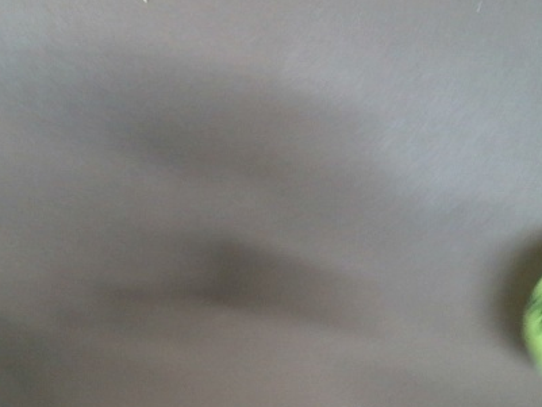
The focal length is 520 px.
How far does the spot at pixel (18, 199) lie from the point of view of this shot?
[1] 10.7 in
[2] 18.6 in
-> [1] 10.7 in
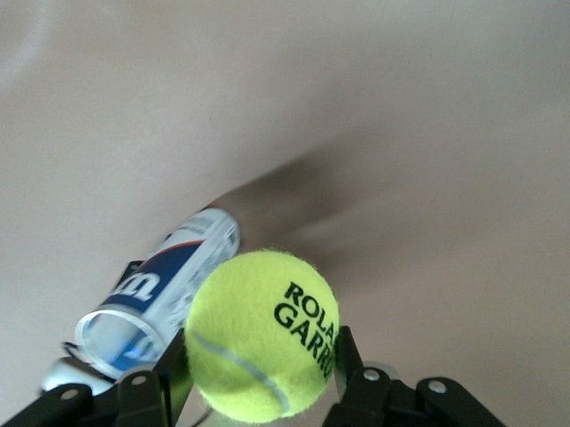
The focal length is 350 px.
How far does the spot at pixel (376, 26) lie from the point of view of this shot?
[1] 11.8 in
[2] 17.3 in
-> [1] 11.8 in
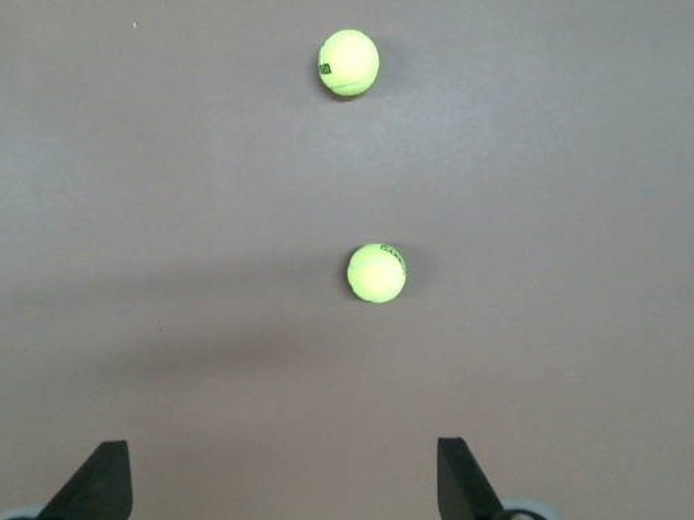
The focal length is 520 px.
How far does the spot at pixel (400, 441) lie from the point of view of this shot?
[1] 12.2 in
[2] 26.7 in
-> [2] 26.7 in
